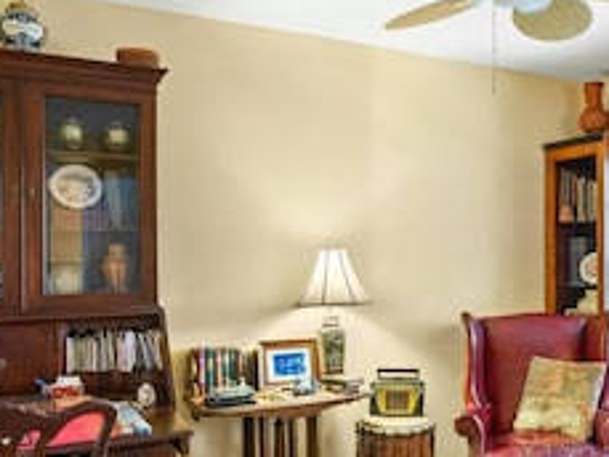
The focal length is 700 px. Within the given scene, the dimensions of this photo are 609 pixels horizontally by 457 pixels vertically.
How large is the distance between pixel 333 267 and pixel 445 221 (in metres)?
0.90

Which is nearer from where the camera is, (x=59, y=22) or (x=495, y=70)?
(x=59, y=22)

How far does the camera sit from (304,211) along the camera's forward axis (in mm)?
3831

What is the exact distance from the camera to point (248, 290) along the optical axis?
371 cm

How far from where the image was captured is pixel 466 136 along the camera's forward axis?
13.8 feet

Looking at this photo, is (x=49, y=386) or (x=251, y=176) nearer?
(x=49, y=386)

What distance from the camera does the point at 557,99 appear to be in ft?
14.6

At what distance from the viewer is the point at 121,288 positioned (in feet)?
10.7

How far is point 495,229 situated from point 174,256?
1917 mm

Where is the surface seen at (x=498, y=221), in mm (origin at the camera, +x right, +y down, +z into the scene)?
(1238, -41, 4258)

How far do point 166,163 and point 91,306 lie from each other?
2.63ft

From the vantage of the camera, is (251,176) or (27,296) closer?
(27,296)

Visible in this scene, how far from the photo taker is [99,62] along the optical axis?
321cm

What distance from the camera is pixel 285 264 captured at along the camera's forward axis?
379 centimetres

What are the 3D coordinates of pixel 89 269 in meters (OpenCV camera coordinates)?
(-0.86, 0.19, 3.24)

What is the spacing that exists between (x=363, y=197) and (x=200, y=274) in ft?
3.19

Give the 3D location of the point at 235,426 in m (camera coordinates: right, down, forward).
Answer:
(-0.31, 1.01, 3.65)

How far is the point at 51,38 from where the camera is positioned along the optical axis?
3469mm

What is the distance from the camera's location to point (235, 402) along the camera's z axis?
3165 millimetres

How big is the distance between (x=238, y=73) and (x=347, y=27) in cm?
60

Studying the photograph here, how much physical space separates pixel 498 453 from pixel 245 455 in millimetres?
1248
